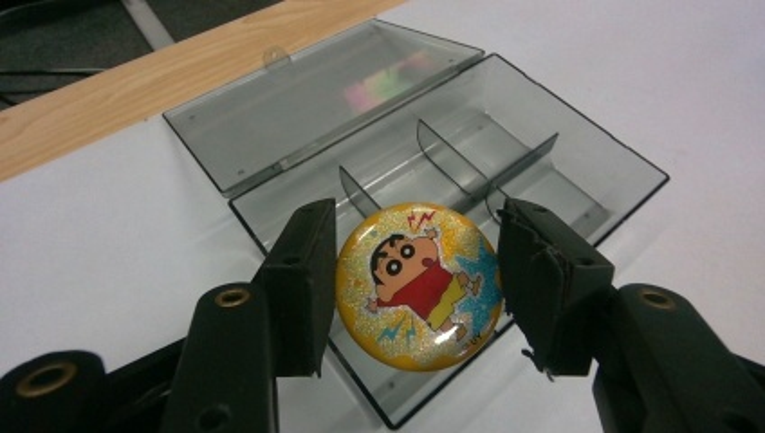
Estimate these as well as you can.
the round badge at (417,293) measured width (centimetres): 3.7
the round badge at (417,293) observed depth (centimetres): 8.8
